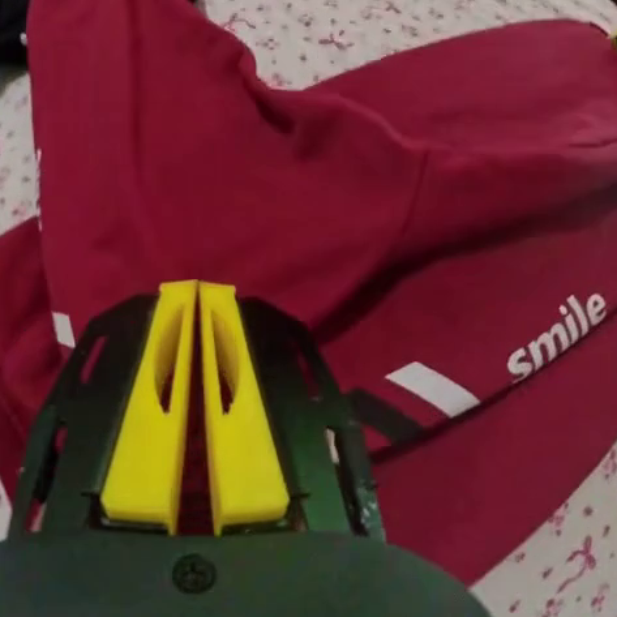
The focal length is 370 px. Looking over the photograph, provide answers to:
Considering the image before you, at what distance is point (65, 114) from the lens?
175 millimetres

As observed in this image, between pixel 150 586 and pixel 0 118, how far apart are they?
1.062ft

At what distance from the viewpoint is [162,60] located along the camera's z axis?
196mm

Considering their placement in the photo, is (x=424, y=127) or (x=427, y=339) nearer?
(x=427, y=339)

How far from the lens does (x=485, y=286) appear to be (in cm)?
16.5

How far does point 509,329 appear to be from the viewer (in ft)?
0.53

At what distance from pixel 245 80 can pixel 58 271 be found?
0.15m

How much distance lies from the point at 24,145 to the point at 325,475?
0.886 ft

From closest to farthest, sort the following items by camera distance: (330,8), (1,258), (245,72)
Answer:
(1,258), (245,72), (330,8)

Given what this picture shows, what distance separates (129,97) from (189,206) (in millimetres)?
93

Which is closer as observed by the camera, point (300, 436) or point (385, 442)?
point (300, 436)

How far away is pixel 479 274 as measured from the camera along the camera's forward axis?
0.17m

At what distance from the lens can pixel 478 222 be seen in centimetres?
16.2

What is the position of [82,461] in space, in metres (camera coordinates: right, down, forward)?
(-0.042, 0.031, 0.059)

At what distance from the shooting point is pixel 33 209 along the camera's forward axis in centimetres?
17.2

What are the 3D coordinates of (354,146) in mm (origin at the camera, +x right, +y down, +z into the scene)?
(24, -73, 162)

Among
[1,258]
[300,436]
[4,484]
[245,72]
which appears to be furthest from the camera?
[245,72]

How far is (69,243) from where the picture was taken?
6.05 inches

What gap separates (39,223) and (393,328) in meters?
0.18

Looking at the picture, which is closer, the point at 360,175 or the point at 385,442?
the point at 385,442

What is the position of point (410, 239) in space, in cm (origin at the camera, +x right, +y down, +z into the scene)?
(4.4, -2.8, 15.6)

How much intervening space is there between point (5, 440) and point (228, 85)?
0.23 m

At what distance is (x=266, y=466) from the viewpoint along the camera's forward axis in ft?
0.23
